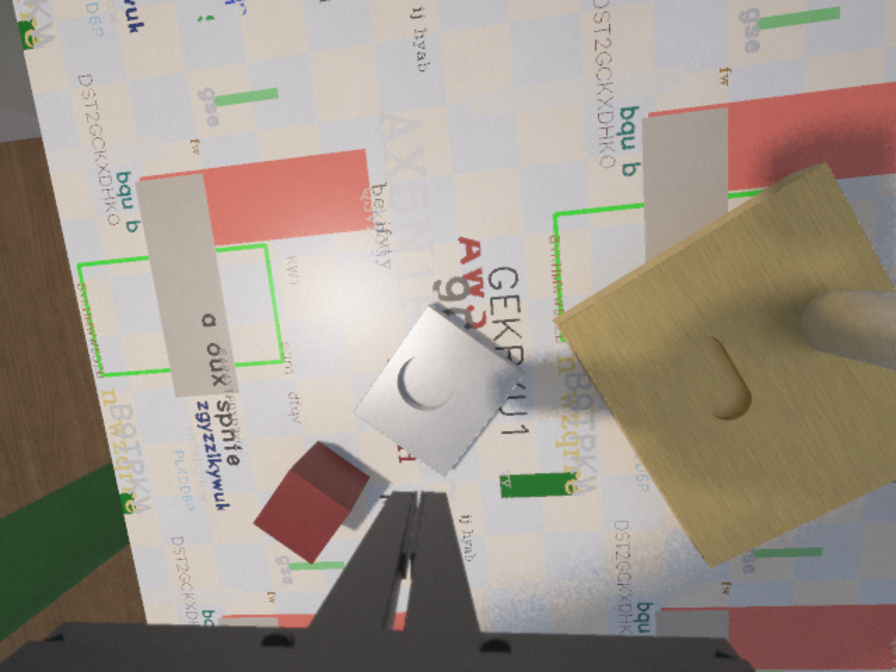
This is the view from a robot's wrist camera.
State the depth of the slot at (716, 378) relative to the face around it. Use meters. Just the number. 0.005
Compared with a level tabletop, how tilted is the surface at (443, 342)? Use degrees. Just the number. 0
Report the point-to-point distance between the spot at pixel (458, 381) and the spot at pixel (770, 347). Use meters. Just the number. 0.154
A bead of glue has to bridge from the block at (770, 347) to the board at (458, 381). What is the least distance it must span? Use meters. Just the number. 0.028
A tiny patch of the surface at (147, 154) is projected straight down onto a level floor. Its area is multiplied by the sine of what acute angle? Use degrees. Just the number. 90
